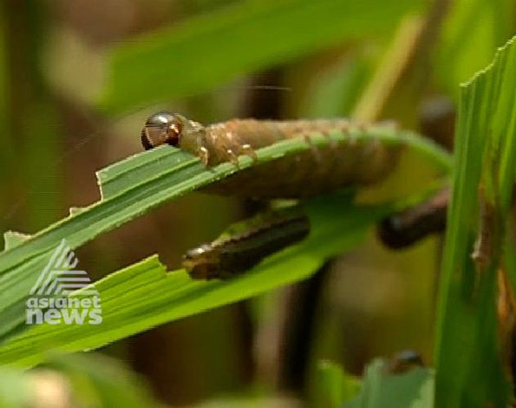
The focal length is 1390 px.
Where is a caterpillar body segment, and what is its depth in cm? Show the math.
Location: (280, 169)
Edge pixels: (141, 137), (394, 165)
Size in the image = sqrt((394 - 141)^2 + (165 - 137)^2) = 255 px
Actual size ≈ 2.8 cm
Depth = focal length * actual size / size in the image = 1390 * 2.8 / 255 = 15.3 cm
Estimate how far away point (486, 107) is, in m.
0.137
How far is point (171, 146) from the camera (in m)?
0.138
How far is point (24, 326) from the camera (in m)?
0.128
